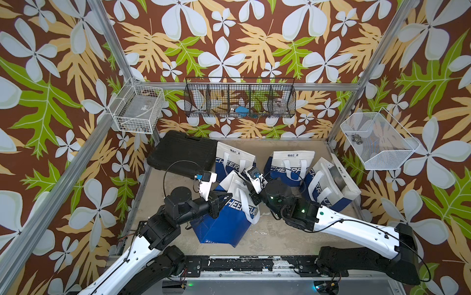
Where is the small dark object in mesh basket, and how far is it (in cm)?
(357, 138), 86.5 cm
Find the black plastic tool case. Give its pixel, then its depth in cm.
(177, 153), 105.2 cm
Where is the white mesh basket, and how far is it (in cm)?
(379, 143), 83.5 cm
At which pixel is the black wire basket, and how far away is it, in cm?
(229, 97), 99.2 cm
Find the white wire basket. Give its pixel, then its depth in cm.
(135, 107), 87.1 cm
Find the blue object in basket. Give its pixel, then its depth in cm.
(242, 110), 96.4 cm
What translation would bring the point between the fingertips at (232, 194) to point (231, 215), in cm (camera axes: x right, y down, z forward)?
-0.4, 8.2, 1.8
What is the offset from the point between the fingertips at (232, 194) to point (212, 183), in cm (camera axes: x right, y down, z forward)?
-6.2, -4.8, -6.0
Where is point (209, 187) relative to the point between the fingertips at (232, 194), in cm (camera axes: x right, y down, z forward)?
-7.1, -3.5, -6.7
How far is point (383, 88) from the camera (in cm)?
82.1
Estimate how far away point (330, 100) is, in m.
1.04
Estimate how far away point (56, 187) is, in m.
0.53
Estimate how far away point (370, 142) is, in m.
0.85
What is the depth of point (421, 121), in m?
0.64
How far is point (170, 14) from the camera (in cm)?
72.2
